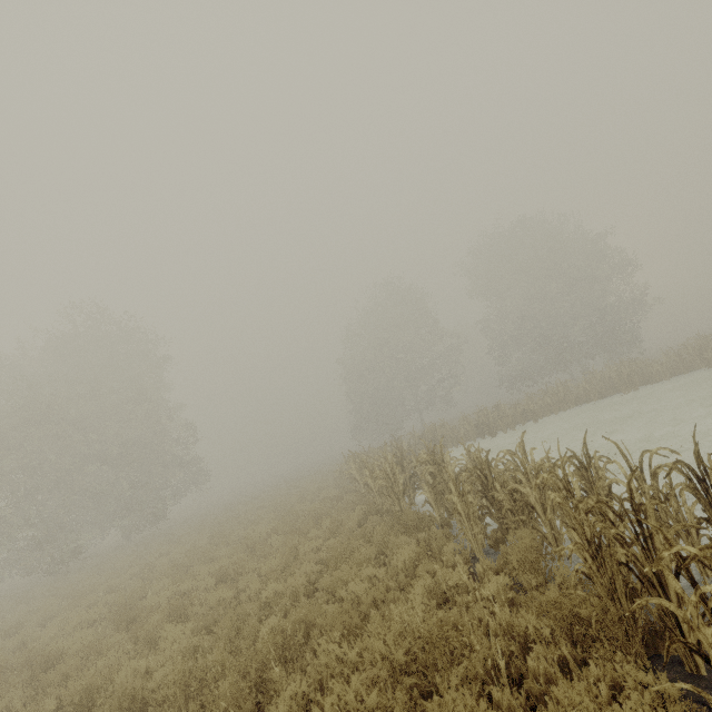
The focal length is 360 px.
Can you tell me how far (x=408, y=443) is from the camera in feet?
68.5

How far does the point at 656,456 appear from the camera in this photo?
9.64m

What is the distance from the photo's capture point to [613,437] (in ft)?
44.6

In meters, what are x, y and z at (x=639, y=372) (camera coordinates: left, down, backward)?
(-17.82, 1.02, -22.41)

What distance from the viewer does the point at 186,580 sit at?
9.30m

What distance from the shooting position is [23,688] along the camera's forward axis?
649cm

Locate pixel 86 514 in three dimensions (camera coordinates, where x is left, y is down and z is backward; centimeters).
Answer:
(1913, 1124, -2525)

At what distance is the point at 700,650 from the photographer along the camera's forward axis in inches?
91.2

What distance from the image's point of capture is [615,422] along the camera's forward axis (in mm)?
16422

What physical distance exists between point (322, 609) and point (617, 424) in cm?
1592

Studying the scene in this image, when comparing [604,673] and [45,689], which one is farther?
[45,689]

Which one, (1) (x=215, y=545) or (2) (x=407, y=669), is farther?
(1) (x=215, y=545)

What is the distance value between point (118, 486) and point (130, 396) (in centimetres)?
605

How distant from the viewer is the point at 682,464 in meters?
4.00

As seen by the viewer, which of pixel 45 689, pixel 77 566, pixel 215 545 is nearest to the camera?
pixel 45 689

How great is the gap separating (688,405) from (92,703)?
2089 centimetres

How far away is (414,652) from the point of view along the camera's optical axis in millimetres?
4270

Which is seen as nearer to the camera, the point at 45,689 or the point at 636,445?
the point at 45,689

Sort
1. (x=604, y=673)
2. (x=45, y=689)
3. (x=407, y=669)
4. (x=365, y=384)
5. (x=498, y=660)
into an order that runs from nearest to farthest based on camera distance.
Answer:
(x=604, y=673) → (x=498, y=660) → (x=407, y=669) → (x=45, y=689) → (x=365, y=384)
